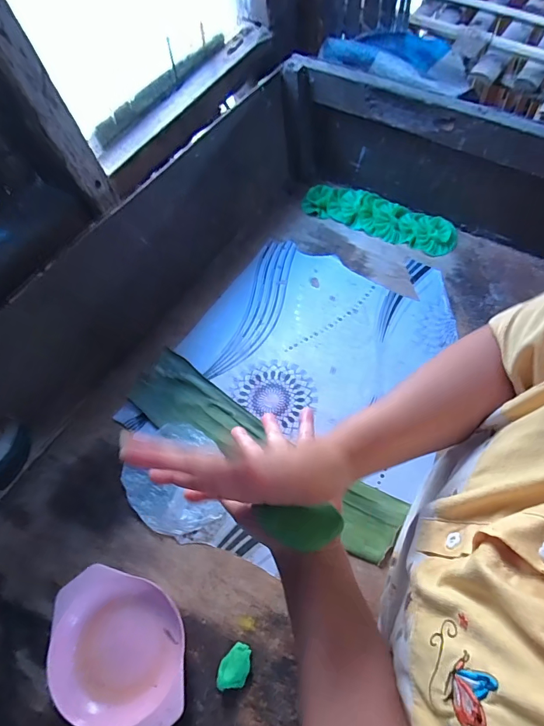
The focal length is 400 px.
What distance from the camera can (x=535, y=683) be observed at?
14.1cm

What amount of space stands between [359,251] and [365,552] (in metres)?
0.495

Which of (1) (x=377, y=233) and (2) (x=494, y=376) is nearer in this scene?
(2) (x=494, y=376)

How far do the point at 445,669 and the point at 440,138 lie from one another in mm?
671

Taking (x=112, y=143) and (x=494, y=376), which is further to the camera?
(x=112, y=143)

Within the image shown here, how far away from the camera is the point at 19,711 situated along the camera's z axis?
16.24 inches

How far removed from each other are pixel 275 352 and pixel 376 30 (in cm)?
59.5

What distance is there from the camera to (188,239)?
67.0 centimetres

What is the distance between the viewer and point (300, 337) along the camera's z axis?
2.105 ft

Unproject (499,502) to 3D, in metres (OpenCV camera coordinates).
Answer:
(0.146, 0.092, 0.229)

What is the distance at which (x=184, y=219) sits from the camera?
653 millimetres

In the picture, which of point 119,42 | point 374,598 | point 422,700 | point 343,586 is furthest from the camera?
point 119,42

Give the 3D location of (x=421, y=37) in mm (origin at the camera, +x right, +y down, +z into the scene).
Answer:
(269, -535, 768)

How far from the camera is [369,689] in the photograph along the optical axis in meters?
0.228

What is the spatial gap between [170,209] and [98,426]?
32.7cm

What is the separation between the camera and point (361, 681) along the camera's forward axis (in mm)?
232

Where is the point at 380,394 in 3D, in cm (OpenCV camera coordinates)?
(16.7, 5.9, 57.7)

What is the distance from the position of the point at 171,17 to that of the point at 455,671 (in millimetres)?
1167

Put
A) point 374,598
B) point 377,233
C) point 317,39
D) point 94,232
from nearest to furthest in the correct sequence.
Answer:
point 374,598
point 94,232
point 377,233
point 317,39

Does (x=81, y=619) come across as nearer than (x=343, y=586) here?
No

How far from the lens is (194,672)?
1.348 ft

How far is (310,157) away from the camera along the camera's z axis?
0.792 metres

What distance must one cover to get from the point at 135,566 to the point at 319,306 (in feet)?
1.513
